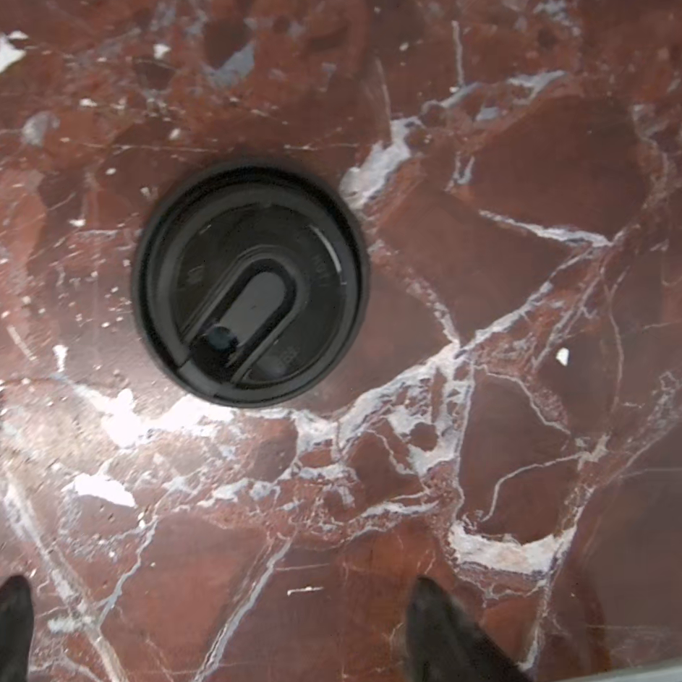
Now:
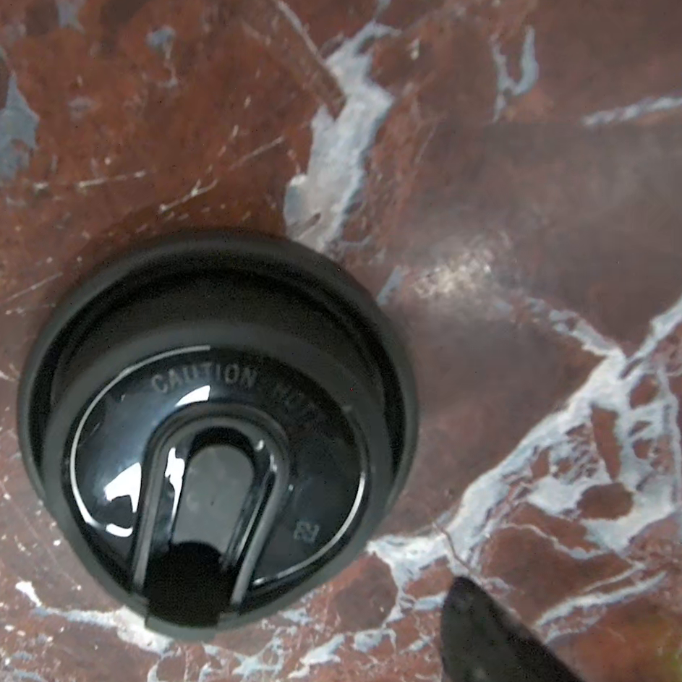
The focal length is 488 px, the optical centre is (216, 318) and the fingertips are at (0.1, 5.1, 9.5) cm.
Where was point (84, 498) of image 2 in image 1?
[181, 274]
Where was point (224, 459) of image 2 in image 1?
[273, 283]
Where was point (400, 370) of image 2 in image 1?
[363, 295]
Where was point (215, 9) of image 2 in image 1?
[357, 70]
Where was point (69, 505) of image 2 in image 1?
[173, 272]
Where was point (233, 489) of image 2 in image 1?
[268, 305]
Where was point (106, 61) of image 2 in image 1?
[298, 62]
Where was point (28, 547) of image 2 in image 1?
[84, 319]
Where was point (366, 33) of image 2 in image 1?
[411, 119]
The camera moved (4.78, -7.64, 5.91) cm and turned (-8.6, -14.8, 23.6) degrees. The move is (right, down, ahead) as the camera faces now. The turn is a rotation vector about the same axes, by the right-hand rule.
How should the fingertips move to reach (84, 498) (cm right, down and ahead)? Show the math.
Same point in image 1: (181, 274)
Lens distortion: small
With the camera's turn undone = (181, 274) rotated by (8.6, 14.8, -23.6) degrees = (275, 192)
Parallax in y = 192 − 498 = -306 px
Pixels from centre = 192 − 318 = -126 px
Depth = (focal length × move down − pixels from centre × move ahead) / parallax = (488 × (-7.64) − (-126) × 5.91) / (-306) = (-3728.32 − (-744.66)) / (-306) = -2983.66 / (-306) = 9.8 cm
Right of the camera ≈ -2.6 cm
Down from the camera ≈ 3.4 cm
Offset = (right, down, depth) − fingertips = (-2.6, 3.4, 9.8) − (0.1, 5.1, 9.5) = (-2.7, -1.7, 0.3) cm
Would the fingertips close on that exact spot? maybe
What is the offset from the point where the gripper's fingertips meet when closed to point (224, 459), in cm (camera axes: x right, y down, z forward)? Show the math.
Same point in image 1: (273, 283)
Lens distortion: small
With the camera's turn undone = (273, 283) rotated by (8.6, 14.8, -23.6) degrees = (371, 156)
Parallax in y = 156 − 459 = -303 px
Pixels from centre = 156 − 318 = -162 px
Depth = (focal length × move down − pixels from centre × move ahead) / parallax = (488 × (-7.64) − (-162) × 5.91) / (-303) = (-3728.32 − (-957.42)) / (-303) = -2770.9 / (-303) = 9.1 cm
Right of the camera = (x − centre x) × depth / focal length = (224 − 216) × 9.1 / 488 = 0.1 cm
Down from the camera = (y − centre y) × depth / focal length = (459 − 318) × 9.1 / 488 = 2.6 cm
Offset = (right, down, depth) − fingertips = (0.1, 2.6, 9.1) − (0.1, 5.1, 9.5) = (0.0, -2.5, -0.4) cm
Would the fingertips close on that exact spot? no
